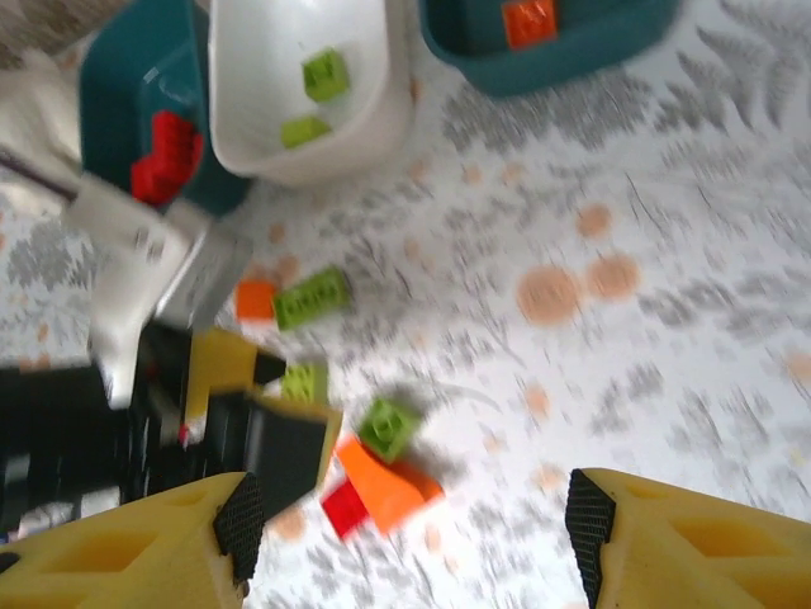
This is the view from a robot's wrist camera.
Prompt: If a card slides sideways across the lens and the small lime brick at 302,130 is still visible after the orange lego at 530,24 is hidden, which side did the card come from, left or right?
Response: right

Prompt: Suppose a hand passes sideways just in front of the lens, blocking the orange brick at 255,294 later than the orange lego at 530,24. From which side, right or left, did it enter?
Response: right

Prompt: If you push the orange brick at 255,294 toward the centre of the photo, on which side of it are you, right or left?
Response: left

